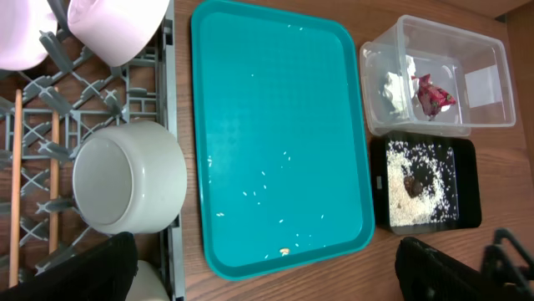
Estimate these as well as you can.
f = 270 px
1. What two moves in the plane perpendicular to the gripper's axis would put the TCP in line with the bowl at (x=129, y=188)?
120 millimetres left / 61 millimetres down
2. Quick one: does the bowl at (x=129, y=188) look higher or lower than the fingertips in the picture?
higher
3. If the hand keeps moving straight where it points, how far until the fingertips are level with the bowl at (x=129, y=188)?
about 126 millimetres
